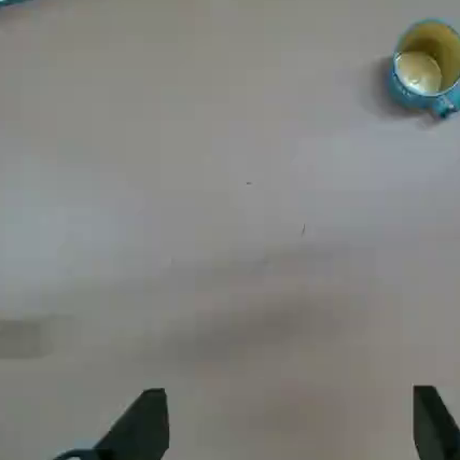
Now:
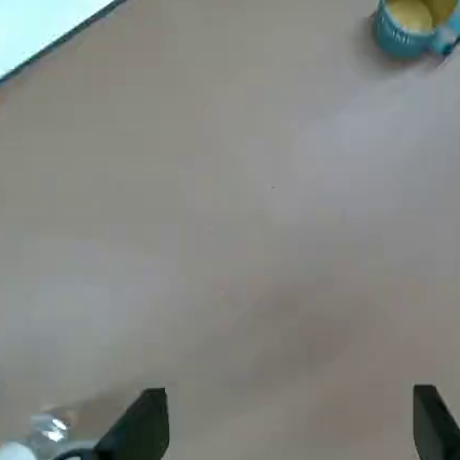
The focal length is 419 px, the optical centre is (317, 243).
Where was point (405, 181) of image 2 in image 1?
[369, 219]
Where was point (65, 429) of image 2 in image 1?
out of view
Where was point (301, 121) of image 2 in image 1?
[294, 132]
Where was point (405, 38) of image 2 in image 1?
[406, 92]
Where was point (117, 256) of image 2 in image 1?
[86, 197]
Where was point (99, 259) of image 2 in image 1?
[68, 193]
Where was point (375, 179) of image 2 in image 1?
[343, 208]
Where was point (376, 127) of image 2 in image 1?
[359, 162]
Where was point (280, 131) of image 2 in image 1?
[272, 136]
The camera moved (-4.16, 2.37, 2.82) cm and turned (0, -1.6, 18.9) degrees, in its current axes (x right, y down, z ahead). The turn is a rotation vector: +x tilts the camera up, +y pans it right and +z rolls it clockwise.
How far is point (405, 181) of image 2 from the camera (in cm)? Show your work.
Match in image 1: (369, 219)
Lens distortion: small
Corrected for the turn = (369, 219) rotated by (0, 1.6, -18.9) degrees = (370, 201)
Parallax in x = 370 − 405 = -35 px
Pixels from centre = 370 − 317 = 53 px
Depth = (focal length × move right − pixels from centre × move ahead) ÷ parallax = (419 × (-4.16) − 53 × 2.82) ÷ (-35) = (-1743.04 − 149.46) ÷ (-35) = -1892.5 ÷ (-35) = 54.1 cm
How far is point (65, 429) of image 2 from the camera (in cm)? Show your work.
Match in image 1: out of view, so can't triangulate
Depth by eye ≈ 60.6 cm
